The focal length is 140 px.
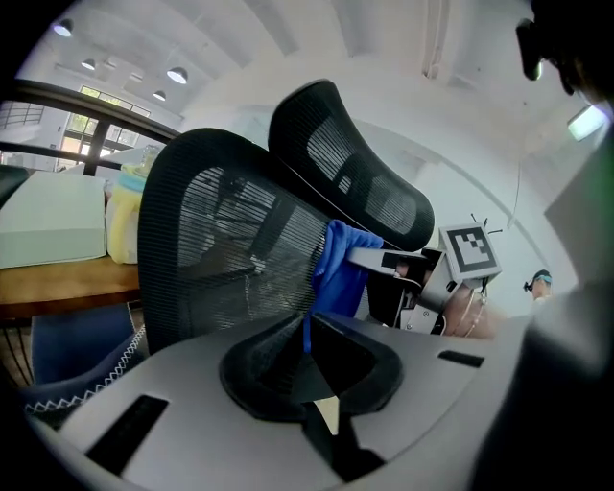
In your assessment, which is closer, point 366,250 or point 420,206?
point 366,250

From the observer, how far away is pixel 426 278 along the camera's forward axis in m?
0.137

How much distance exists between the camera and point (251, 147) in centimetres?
14.3

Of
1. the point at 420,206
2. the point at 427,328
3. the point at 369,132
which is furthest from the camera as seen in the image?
the point at 369,132

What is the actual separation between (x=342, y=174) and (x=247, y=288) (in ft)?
0.686

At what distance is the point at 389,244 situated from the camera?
270 millimetres

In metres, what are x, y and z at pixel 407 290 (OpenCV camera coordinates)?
(0.136, 0.064, 0.166)

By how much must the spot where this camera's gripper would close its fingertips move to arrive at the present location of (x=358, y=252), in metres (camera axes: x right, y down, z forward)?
(0.064, -0.040, 0.080)

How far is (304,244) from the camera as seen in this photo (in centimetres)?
21.0

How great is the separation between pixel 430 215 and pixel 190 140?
1.349ft

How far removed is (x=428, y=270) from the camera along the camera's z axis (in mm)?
138

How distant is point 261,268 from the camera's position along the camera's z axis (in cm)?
18.9

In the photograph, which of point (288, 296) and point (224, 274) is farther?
point (288, 296)

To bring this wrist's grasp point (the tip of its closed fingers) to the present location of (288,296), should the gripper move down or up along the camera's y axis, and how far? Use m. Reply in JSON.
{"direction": "down", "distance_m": 0.032}

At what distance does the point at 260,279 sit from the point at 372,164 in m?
0.266

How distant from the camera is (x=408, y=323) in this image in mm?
128

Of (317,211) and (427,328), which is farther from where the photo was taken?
(317,211)

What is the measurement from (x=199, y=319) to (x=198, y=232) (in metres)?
0.117

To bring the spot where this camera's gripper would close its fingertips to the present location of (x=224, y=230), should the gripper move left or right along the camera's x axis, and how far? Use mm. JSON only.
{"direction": "left", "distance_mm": 101}

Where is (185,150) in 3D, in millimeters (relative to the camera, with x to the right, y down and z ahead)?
(-121, -94, 107)

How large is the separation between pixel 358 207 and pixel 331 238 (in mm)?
74

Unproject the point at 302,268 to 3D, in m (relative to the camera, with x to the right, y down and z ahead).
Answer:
(-0.004, 0.041, 0.220)

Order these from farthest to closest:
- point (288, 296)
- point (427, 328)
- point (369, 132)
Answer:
1. point (369, 132)
2. point (288, 296)
3. point (427, 328)

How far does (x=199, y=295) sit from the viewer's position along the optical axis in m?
0.151

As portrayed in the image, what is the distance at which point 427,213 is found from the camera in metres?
0.253

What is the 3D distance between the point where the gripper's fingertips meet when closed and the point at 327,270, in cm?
9.7

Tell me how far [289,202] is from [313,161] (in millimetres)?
60
